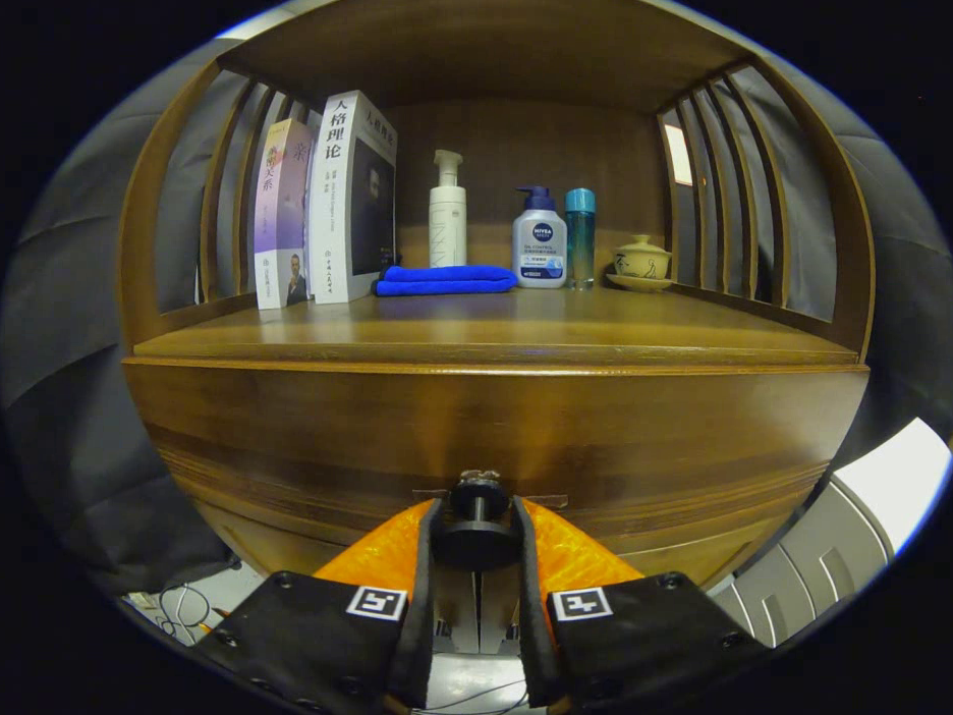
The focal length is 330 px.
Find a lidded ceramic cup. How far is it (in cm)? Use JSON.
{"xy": [642, 262], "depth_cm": 35.2}
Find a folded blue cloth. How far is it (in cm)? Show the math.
Pixel: (445, 280)
Endpoints: (377, 282), (517, 278)
Size in the image = sqrt((517 - 377)**2 + (282 - 278)**2) = 140 px
Physical size ~ 13.4 cm
Depth = focal length * physical size / size in the image = 330 * 13.4 / 140 = 31.6 cm
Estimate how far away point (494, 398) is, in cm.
12.7
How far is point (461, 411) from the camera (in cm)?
13.0
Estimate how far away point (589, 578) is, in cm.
7.5
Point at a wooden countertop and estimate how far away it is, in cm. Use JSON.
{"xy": [498, 333], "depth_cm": 14.8}
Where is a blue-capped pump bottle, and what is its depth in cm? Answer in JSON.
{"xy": [539, 241], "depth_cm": 33.6}
